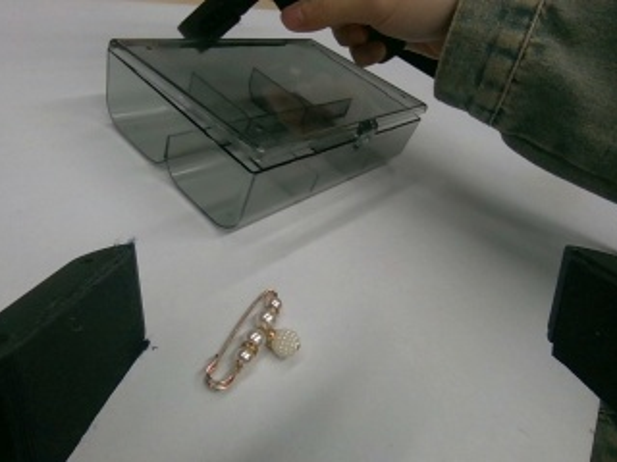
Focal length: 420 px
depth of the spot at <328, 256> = 24.0 centimetres.
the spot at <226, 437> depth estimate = 15.0 centimetres.
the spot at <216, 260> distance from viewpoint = 20.9 centimetres.
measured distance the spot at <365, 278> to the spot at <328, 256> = 2.4 centimetres.
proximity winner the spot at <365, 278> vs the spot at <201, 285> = The spot at <201, 285>.
